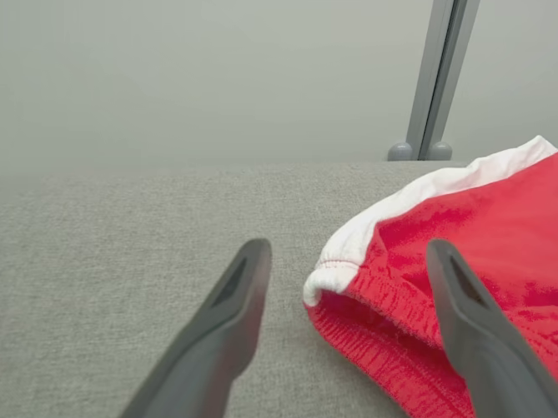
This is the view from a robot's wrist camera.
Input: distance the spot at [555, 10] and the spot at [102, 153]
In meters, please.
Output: 0.669
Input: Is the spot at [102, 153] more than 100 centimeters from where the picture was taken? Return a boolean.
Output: False
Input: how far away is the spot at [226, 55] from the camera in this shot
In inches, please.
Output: 21.7
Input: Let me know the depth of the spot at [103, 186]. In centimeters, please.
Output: 31.0
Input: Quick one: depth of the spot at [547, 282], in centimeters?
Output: 15.4
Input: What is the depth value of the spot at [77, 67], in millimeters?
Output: 558
